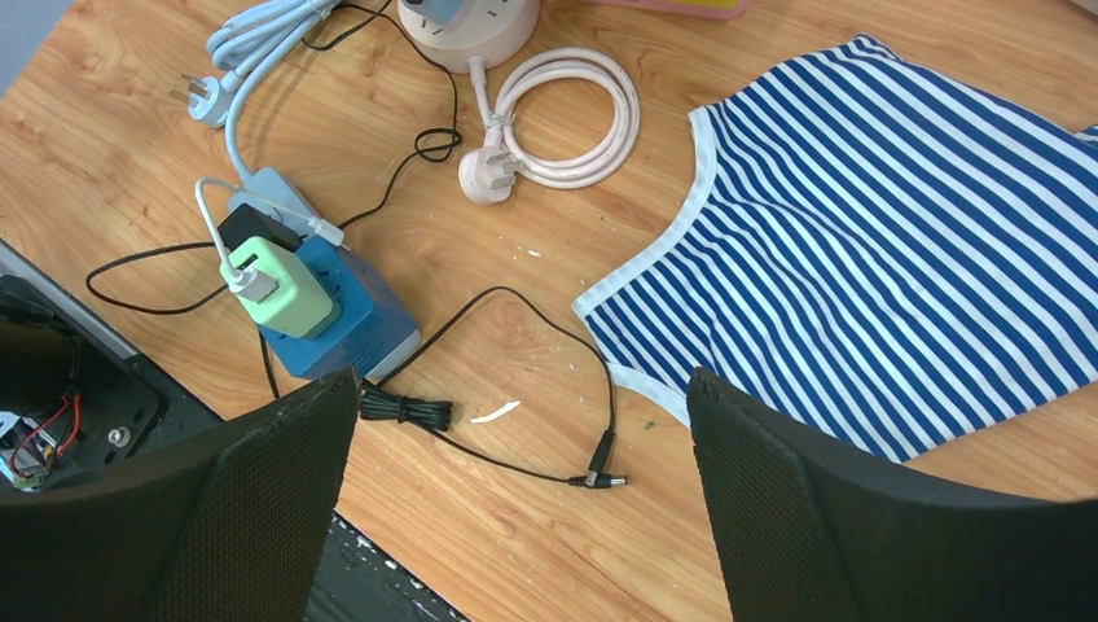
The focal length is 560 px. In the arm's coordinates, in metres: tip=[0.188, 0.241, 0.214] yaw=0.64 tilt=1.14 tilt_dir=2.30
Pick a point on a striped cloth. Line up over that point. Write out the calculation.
Striped cloth: at (862, 275)
Where the gripper would land: (600, 423)
Offset right in the image ≈ 0.152 m
Offset up in the image ≈ 0.078 m
Image right, in the arm's axes = (cos(yaw), sin(yaw)) = (cos(0.64), sin(0.64)) = (0.802, 0.597)
Image up, in the arm's axes = (-sin(yaw), cos(yaw)) = (-0.597, 0.802)
Move = offset right × image right + offset up × image up = 0.152 × (0.802, 0.597) + 0.078 × (-0.597, 0.802) = (0.075, 0.153) m
Goal = tip + move = (0.188, 0.241) + (0.075, 0.153) = (0.263, 0.394) m
Distance to move = √(0.075² + 0.153²) = 0.170 m
Lined up to begin with (within 0.02 m)? 0.170 ≥ 0.02, so no
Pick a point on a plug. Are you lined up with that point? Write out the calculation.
Plug: at (490, 167)
Where the gripper would land: (600, 423)
Offset right in the image ≈ -0.063 m
Offset up in the image ≈ 0.160 m
Image right, in the arm's axes = (cos(yaw), sin(yaw)) = (cos(0.64), sin(0.64)) = (0.802, 0.597)
Image up, in the arm's axes = (-sin(yaw), cos(yaw)) = (-0.597, 0.802)
Move = offset right × image right + offset up × image up = -0.063 × (0.802, 0.597) + 0.160 × (-0.597, 0.802) = (-0.146, 0.091) m
Goal = tip + move = (0.188, 0.241) + (-0.146, 0.091) = (0.042, 0.332) m
Distance to move = √((-0.146)² + 0.091²) = 0.172 m
Lined up (within 0.02 m)? 0.172 ≥ 0.02, so no
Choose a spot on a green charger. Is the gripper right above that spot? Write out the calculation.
Green charger: at (295, 311)
Where the gripper would land: (600, 423)
Offset right in the image ≈ -0.128 m
Offset up in the image ≈ 0.046 m
Image right, in the arm's axes = (cos(yaw), sin(yaw)) = (cos(0.64), sin(0.64)) = (0.802, 0.597)
Image up, in the arm's axes = (-sin(yaw), cos(yaw)) = (-0.597, 0.802)
Move = offset right × image right + offset up × image up = -0.128 × (0.802, 0.597) + 0.046 × (-0.597, 0.802) = (-0.130, -0.040) m
Goal = tip + move = (0.188, 0.241) + (-0.130, -0.040) = (0.058, 0.201) m
Distance to move = √((-0.130)² + (-0.040)²) = 0.136 m
Lined up (within 0.02 m)? 0.136 ≥ 0.02, so no
